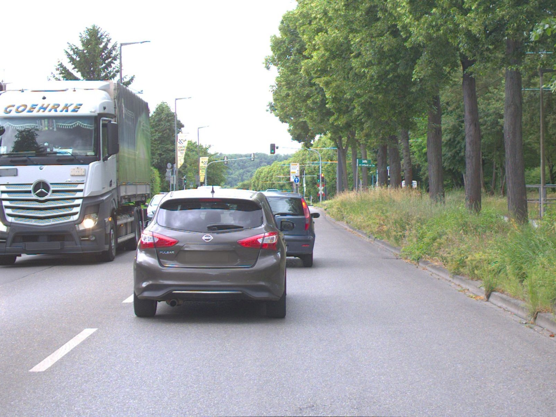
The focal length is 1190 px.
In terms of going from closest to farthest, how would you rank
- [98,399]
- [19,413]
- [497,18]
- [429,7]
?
1. [19,413]
2. [98,399]
3. [497,18]
4. [429,7]

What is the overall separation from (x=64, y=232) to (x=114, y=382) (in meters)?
15.9

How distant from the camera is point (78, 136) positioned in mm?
26340

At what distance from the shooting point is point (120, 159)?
83.1ft

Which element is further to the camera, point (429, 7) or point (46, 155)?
point (46, 155)

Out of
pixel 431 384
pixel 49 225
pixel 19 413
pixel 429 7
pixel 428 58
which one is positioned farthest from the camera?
pixel 428 58

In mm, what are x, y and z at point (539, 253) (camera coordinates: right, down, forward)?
(3455, 593, 15655)

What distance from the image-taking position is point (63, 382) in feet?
30.6

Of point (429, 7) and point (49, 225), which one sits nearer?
point (429, 7)

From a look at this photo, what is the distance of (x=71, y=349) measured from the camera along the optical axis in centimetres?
1133

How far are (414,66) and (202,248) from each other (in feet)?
85.4

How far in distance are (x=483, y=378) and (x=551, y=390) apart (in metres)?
0.67

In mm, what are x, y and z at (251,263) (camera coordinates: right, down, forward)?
(-298, 603, 13167)

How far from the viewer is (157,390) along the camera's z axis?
8979 mm

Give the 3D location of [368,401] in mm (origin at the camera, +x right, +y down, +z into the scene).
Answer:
(657, 1395, 8674)

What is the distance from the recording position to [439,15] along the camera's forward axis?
82.7 feet

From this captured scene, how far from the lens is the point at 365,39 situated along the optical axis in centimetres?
3519

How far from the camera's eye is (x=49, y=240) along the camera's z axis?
24951 mm

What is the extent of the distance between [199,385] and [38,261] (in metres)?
17.5

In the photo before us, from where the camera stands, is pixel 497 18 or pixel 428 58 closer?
pixel 497 18

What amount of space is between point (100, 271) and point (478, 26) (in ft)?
27.0

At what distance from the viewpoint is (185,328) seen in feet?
42.4

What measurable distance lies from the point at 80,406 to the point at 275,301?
4911 mm
